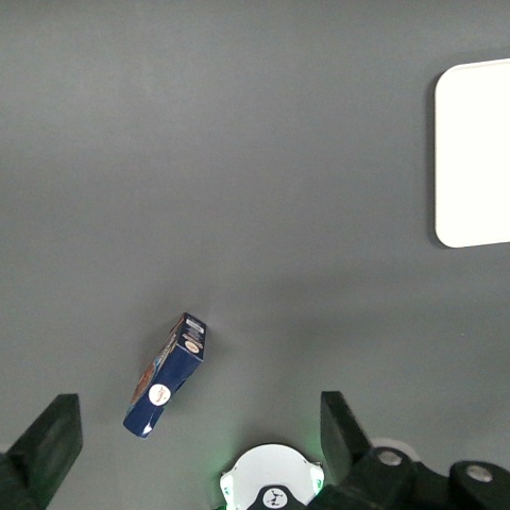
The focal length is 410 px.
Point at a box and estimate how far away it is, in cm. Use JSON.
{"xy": [167, 375], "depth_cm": 56.7}
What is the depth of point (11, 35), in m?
0.572
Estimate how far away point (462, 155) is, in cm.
60.9
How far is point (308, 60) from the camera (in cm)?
57.6
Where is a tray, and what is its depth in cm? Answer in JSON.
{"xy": [500, 155], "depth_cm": 60.9}
